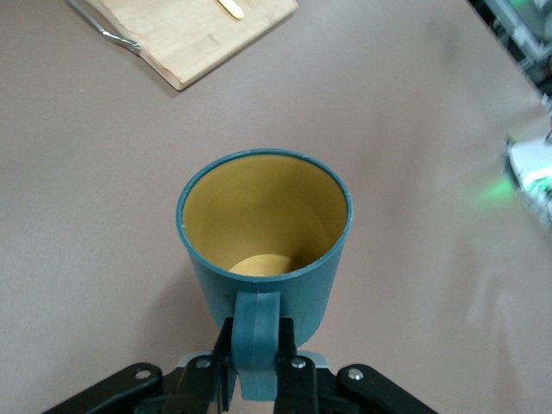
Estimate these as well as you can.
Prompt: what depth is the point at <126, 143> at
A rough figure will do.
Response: About 35 cm

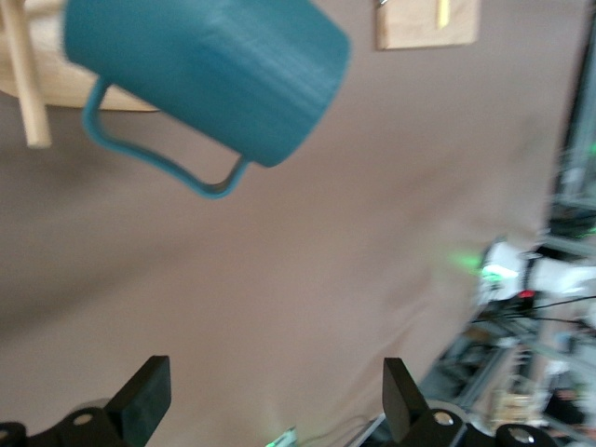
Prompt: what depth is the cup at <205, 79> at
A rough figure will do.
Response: About 15 cm

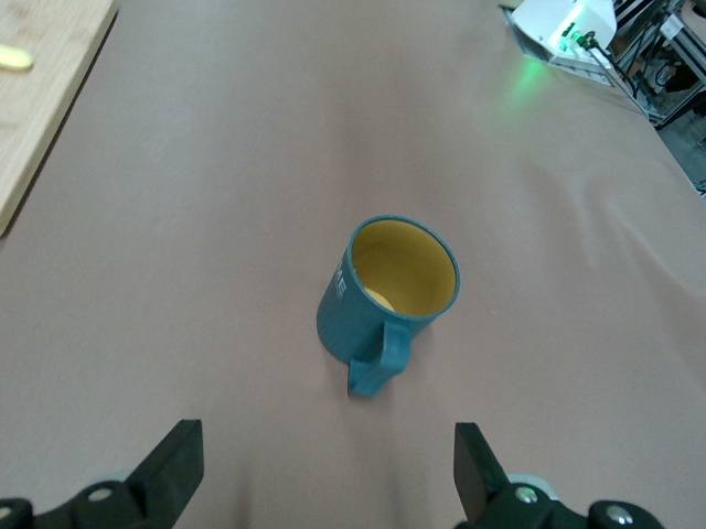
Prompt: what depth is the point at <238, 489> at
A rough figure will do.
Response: About 26 cm

